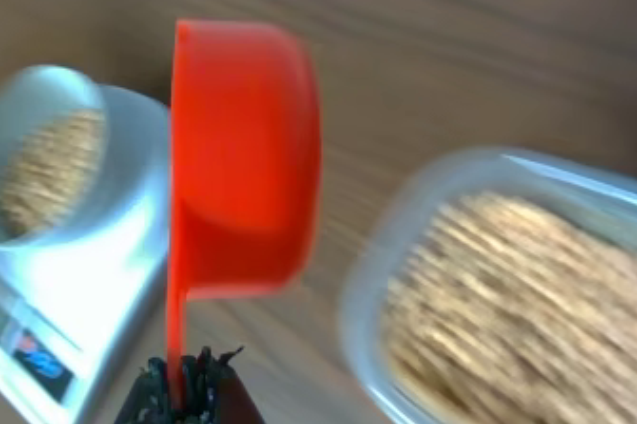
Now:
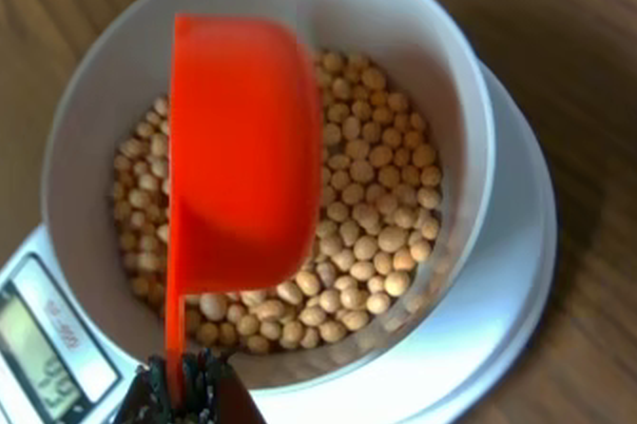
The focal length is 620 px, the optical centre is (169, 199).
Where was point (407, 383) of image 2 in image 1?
[130, 241]
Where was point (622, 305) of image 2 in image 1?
hidden
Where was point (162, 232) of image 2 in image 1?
[18, 211]
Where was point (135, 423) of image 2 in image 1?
on the gripper
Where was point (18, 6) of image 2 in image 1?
out of view
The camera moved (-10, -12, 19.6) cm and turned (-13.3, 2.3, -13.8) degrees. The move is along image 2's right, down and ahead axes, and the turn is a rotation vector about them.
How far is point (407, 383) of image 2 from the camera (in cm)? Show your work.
Match in image 1: (130, 241)
Lens distortion: small
With the camera's turn undone = (130, 241) rotated by (13.3, -2.3, 13.8) degrees = (113, 84)
Disparity in y = 84 - 383 = -299 px
Pixels from centre = 84 - 199 = -115 px
Depth = (focal length × move down - pixels from centre × move ahead) / disparity = (620 × (-12) - (-115) × 19.6) / (-299) = (-7440 - (-2254)) / (-299) = -5186 / (-299) = 17.3 cm
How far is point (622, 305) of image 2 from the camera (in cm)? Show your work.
Match in image 1: hidden, so can't triangulate
Estimated depth ≈ 18.5 cm
